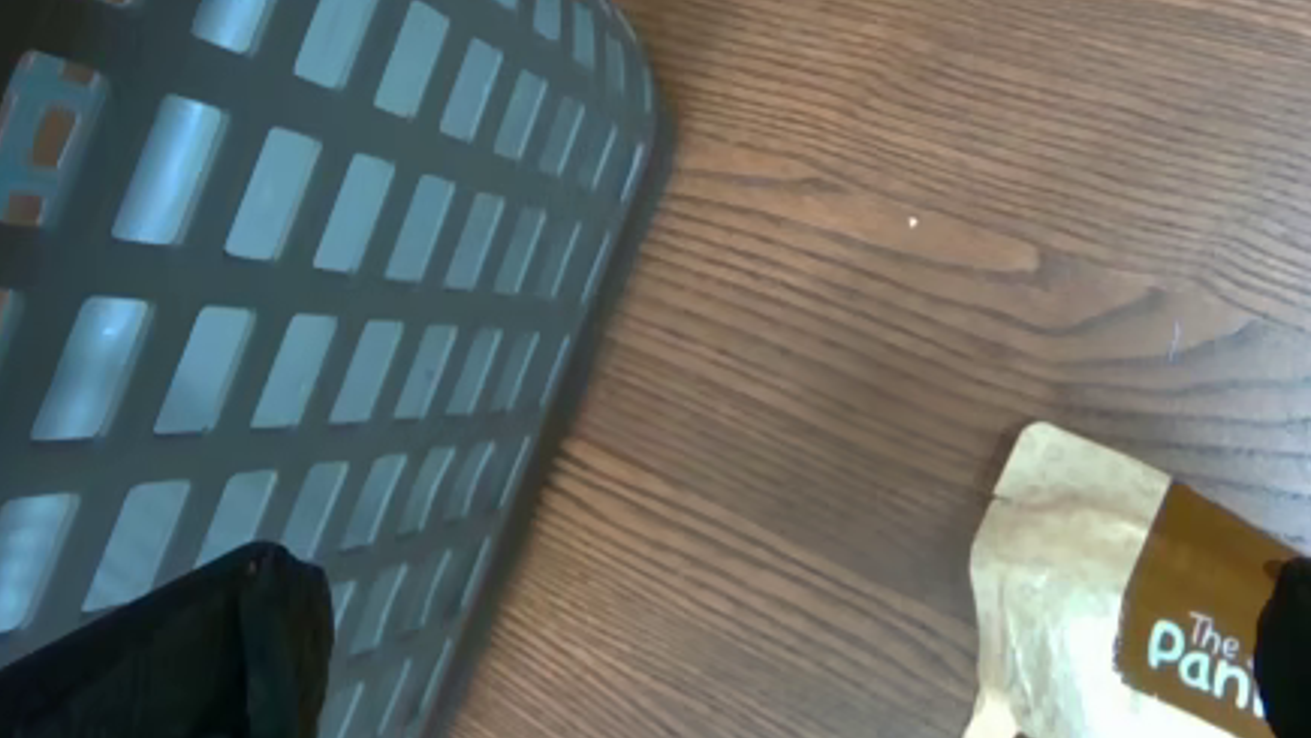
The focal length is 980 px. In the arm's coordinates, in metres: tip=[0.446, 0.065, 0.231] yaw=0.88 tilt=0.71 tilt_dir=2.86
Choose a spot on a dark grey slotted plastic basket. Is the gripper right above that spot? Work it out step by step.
Dark grey slotted plastic basket: at (248, 134)
Where the gripper would land: (1003, 495)
Offset right in the image ~ -0.114 m
Offset up in the image ~ 0.069 m
Image right, in the arm's axes = (cos(yaw), sin(yaw)) = (cos(0.88), sin(0.88)) = (0.637, 0.771)
Image up, in the arm's axes = (-sin(yaw), cos(yaw)) = (-0.771, 0.637)
Move = offset right * image right + offset up * image up = -0.114 * (0.637, 0.771) + 0.069 * (-0.771, 0.637) = (-0.126, -0.044) m
Target = tip + move = (0.446, 0.065) + (-0.126, -0.044) = (0.320, 0.021) m
Length of the move = sqrt((-0.126)**2 + (-0.044)**2) = 0.133 m
Lined up (within 0.02 m)? 0.133 >= 0.02, so no
